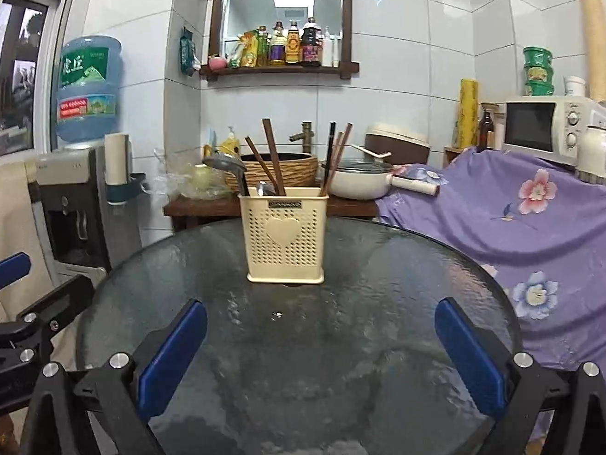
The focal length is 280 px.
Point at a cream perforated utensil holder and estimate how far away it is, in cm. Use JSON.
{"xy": [283, 229], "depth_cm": 46.2}
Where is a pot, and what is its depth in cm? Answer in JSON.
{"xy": [362, 181], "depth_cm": 98.9}
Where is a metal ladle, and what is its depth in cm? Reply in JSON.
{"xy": [224, 162], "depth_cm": 39.4}
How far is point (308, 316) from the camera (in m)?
0.407
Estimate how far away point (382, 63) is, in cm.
128.5
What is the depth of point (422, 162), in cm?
121.2
